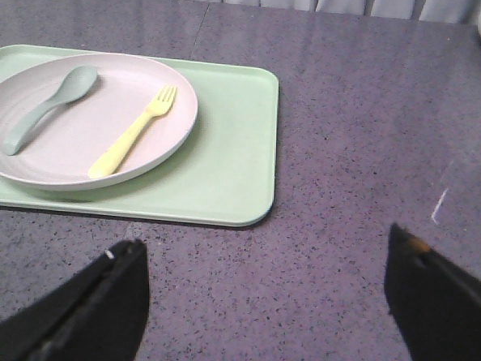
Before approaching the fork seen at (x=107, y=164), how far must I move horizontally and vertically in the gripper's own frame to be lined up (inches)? The sideways and vertical offset from the gripper's axis to the fork seen at (x=107, y=164) is 6.0 in left and 2.9 in down.
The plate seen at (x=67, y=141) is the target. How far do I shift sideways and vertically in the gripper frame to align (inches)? The alignment correction needed for the plate seen at (x=67, y=141) in gripper coordinates is 8.0 in left and 2.4 in down.
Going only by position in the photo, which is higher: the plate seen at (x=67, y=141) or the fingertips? The plate seen at (x=67, y=141) is higher in the photo.
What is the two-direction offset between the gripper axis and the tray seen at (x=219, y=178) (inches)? To line the gripper up with the tray seen at (x=219, y=178) in its own frame, it should move 1.7 in left and 3.5 in down.
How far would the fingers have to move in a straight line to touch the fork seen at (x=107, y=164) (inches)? Straight-line range from the fingertips to the fork seen at (x=107, y=164): 12.4 in.
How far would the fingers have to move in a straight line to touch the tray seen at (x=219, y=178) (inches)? Straight-line range from the fingertips to the tray seen at (x=219, y=178): 11.1 in.
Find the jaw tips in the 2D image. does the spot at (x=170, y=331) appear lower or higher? The spot at (x=170, y=331) is lower in the 2D image.
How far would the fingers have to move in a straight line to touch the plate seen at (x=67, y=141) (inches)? Straight-line range from the fingertips to the plate seen at (x=67, y=141): 14.5 in.
